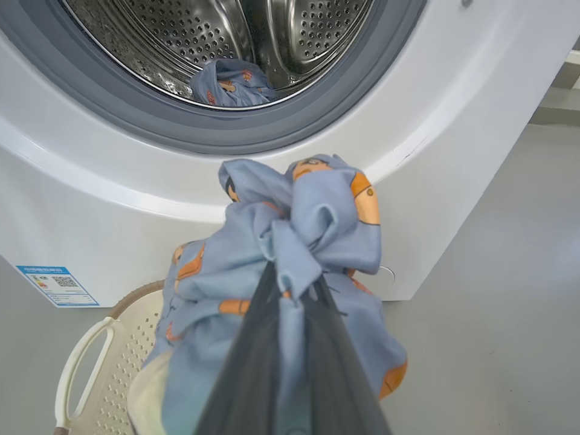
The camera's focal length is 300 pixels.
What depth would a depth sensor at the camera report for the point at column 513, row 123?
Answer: 9.8 inches, roughly.
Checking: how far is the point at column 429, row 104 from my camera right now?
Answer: Approximately 9.8 inches.
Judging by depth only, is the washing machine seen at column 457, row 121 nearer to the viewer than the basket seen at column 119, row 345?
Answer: yes
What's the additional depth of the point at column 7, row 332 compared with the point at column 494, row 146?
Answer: by 6.7 inches
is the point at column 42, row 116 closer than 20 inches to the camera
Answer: yes
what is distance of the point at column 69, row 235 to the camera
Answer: Estimated at 12.7 inches.
